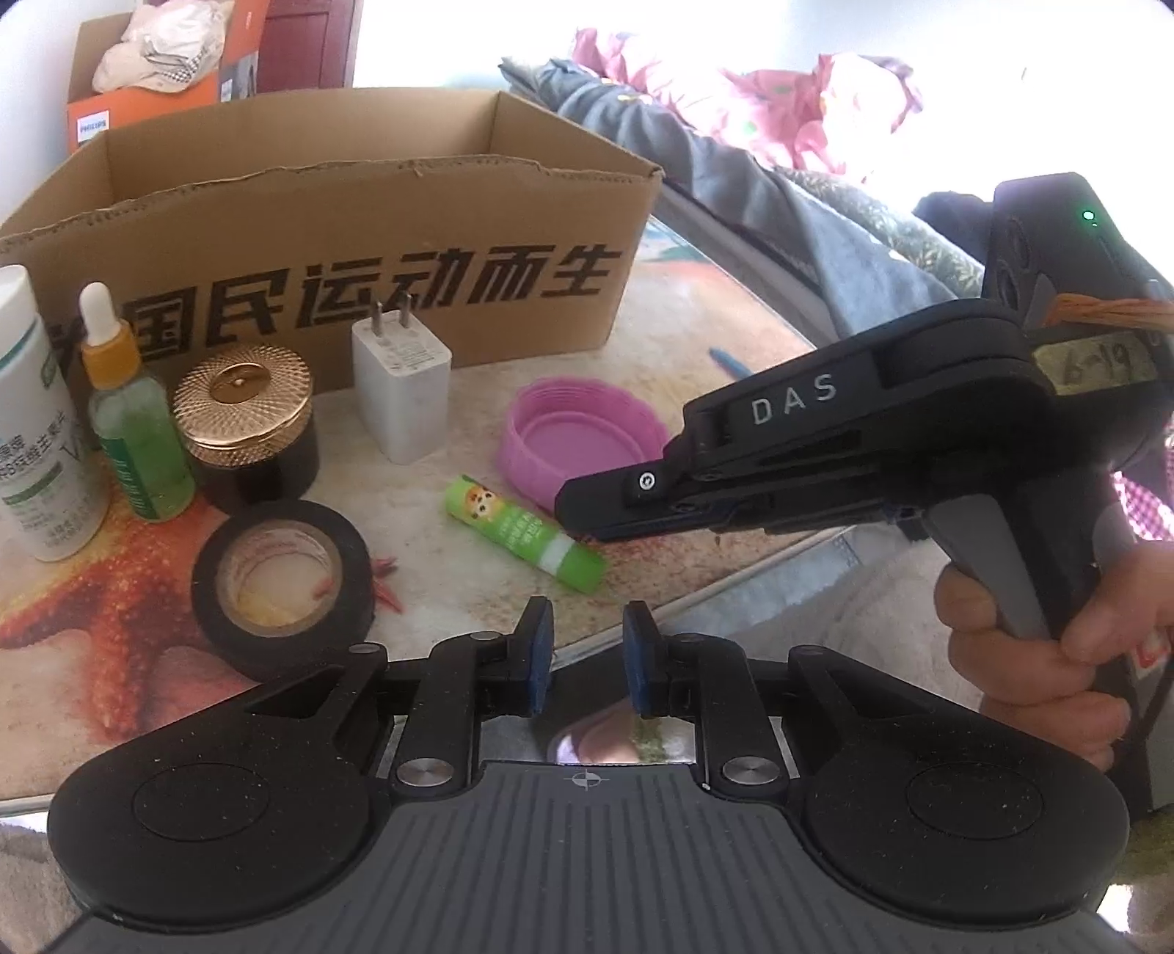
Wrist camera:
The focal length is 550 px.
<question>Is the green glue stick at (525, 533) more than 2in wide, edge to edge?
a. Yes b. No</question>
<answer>b</answer>
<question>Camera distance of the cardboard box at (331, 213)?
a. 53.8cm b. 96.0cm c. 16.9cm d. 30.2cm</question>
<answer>c</answer>
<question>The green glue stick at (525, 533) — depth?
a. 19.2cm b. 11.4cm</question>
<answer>a</answer>
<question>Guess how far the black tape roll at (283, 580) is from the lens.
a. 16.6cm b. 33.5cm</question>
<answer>a</answer>
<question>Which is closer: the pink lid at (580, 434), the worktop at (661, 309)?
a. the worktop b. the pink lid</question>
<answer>b</answer>
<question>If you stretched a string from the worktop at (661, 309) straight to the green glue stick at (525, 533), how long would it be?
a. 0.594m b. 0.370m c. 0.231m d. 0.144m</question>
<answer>c</answer>
